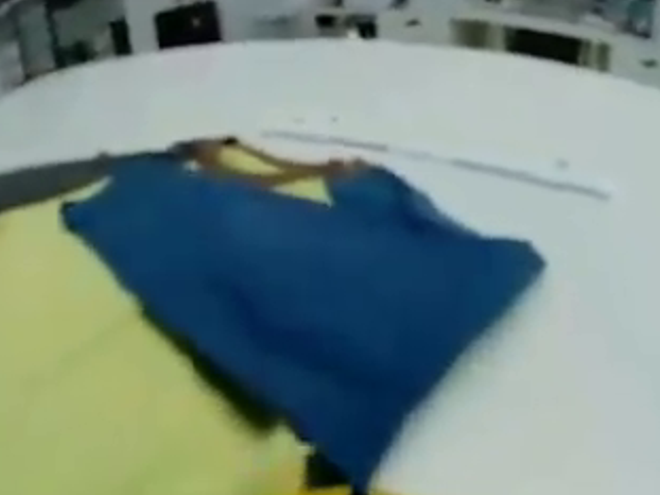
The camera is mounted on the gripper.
farther item, the thin pale strip at (482,166) vs pixel (11,37):
pixel (11,37)
farther item, pixel (236,466) vs pixel (115,319):
pixel (115,319)
farther item, pixel (540,249) vs pixel (487,491):
pixel (540,249)
farther item, pixel (183,164) vs pixel (554,75):
pixel (554,75)
point-to-point distance pixel (115,319)–the thin pale strip at (482,166):
26.3 cm
pixel (554,75) → pixel (236,466) length:
73.9 cm
